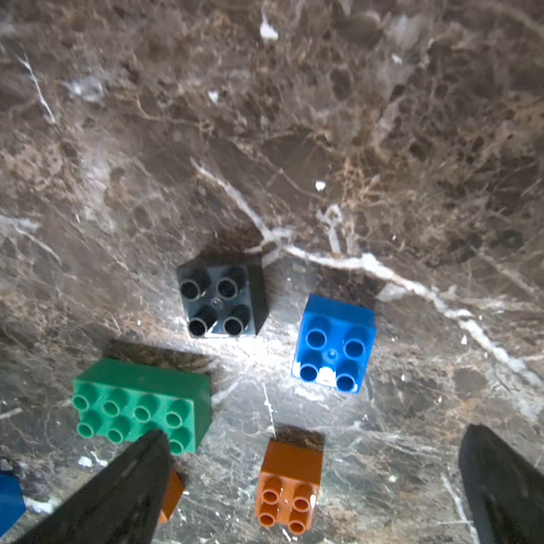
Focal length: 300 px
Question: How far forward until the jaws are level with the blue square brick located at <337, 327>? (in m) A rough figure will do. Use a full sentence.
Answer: The fingertips would draw even with the blue square brick located at <337, 327> after a forward move of 0.04m.

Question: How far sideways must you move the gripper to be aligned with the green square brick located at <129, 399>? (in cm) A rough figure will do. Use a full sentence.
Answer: To line the gripper up with the green square brick located at <129, 399>, it needs to move 10cm to the left.

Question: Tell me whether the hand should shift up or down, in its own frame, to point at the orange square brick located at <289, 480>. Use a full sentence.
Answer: To aim directly at the orange square brick located at <289, 480>, the end effector must shift, in its own frame, down.

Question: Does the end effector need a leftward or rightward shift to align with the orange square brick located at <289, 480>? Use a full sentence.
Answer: Relative to my fingers, the orange square brick located at <289, 480> is on my left.

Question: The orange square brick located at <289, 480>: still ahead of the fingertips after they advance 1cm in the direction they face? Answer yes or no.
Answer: Yes

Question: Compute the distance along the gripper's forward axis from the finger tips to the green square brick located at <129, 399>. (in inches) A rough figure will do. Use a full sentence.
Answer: Moving straight along its axis, the tool tip reaches the level of the green square brick located at <129, 399> after 2in.

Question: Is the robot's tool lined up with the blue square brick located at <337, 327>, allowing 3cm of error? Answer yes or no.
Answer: Yes

